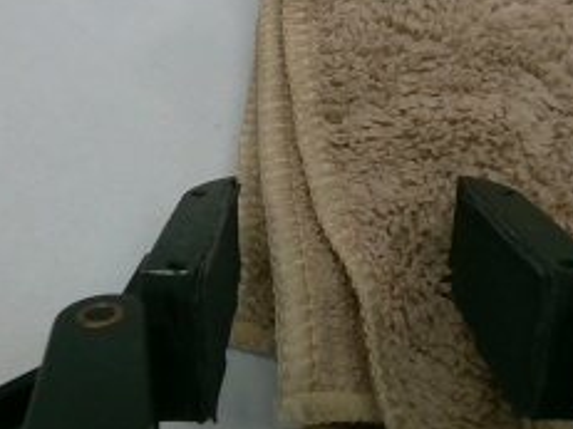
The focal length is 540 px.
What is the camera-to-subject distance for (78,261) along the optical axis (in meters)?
0.12

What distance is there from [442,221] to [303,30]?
1.98 inches

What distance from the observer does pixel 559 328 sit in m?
0.07

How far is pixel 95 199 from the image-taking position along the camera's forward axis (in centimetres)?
12.3

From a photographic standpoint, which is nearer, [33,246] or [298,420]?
[298,420]

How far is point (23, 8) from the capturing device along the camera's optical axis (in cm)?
14.6

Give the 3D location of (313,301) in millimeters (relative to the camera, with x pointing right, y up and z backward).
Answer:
(5, -14, -89)

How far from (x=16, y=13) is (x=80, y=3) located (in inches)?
0.68

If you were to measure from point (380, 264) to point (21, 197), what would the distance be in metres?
0.08

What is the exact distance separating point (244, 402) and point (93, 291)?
3.9cm

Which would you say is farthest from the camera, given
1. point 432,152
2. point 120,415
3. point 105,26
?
point 105,26

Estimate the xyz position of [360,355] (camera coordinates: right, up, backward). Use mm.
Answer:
(12, -22, -87)

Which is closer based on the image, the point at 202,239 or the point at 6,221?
the point at 202,239

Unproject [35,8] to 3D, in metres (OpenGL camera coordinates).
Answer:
(-0.069, 0.057, -0.147)

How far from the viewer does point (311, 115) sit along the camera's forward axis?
10.1cm

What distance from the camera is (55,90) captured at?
136 millimetres

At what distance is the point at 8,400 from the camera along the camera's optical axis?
0.07 metres

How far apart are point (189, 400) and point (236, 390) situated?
3.7 centimetres

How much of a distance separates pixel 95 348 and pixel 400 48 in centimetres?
8.3

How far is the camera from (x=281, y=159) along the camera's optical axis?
0.10 m

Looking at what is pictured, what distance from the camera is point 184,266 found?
7.2 centimetres

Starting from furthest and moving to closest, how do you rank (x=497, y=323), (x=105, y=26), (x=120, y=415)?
(x=105, y=26)
(x=497, y=323)
(x=120, y=415)
